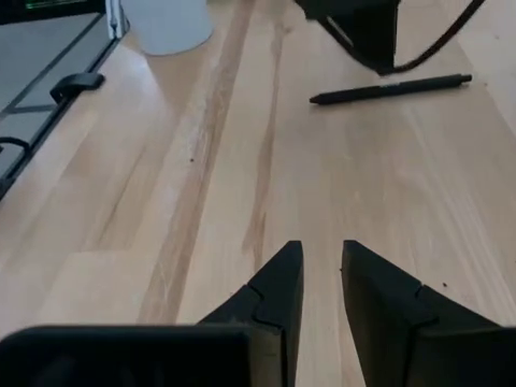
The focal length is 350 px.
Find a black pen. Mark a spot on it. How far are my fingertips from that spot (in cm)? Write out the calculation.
Where the fingertips would meet: at (320, 255), depth ≈ 10.9 cm
Black pen: at (453, 81), depth ≈ 30.8 cm
Ahead = object depth - fingertip depth = 30.8 - 10.9 = 19.9 cm
Right of the fingertips ≈ 13.8 cm
Down from the fingertips ≈ -12.1 cm
Distance = sqrt(ahead^2 + right^2 + down^2) = sqrt(19.9^2 + 13.8^2 + (-12.1)^2) = 27.1 cm
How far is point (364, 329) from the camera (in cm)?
8.2
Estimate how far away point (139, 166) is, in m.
0.298
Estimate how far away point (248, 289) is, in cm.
7.2
